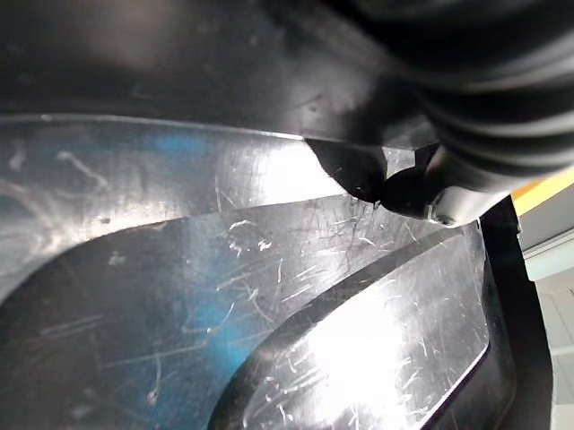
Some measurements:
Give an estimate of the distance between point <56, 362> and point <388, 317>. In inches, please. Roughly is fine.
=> ~4in
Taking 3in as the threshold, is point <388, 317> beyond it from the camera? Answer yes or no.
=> yes
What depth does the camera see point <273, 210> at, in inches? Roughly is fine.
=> ~3in
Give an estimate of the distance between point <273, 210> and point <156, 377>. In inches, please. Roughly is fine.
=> ~2in
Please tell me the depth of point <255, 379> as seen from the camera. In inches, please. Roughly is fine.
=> ~3in
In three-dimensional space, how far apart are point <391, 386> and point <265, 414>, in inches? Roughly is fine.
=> ~2in
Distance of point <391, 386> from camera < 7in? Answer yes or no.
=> yes
